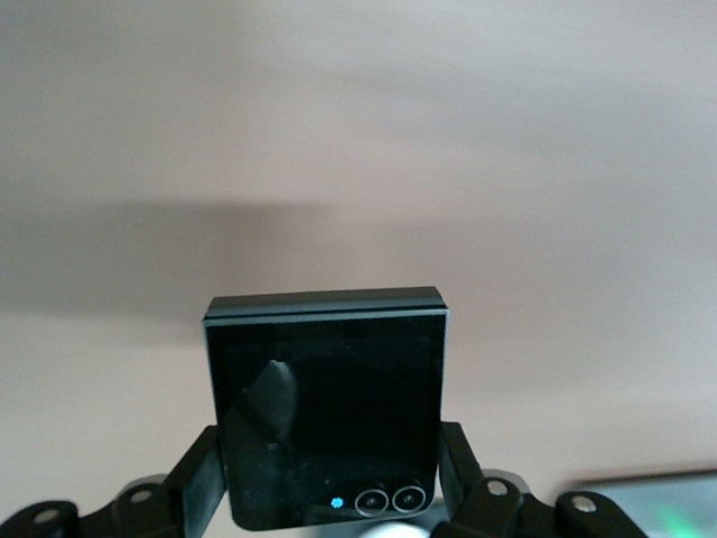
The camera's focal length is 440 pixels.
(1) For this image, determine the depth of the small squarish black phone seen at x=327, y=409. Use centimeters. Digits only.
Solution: 14.0
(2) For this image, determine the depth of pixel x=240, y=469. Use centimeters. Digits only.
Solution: 14.3
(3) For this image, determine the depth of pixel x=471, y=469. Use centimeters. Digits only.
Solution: 12.1
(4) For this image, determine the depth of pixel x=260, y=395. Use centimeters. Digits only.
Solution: 13.5
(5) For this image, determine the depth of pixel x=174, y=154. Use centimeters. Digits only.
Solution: 19.8
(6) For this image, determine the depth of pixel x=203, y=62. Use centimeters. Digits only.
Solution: 18.3
